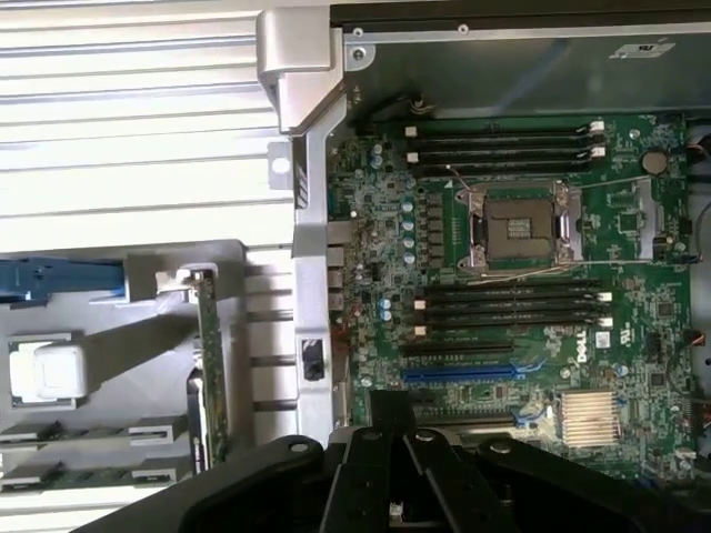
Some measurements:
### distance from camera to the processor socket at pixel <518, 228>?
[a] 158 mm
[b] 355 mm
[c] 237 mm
[b] 355 mm

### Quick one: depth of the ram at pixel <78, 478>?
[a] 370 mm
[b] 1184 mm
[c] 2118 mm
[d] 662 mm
[a] 370 mm

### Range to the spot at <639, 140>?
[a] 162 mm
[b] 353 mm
[b] 353 mm

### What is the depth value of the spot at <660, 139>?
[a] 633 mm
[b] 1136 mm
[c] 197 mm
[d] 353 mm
[d] 353 mm

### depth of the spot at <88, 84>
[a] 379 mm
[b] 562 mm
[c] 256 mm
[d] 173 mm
[a] 379 mm

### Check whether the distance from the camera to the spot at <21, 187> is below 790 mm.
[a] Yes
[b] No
[a] Yes

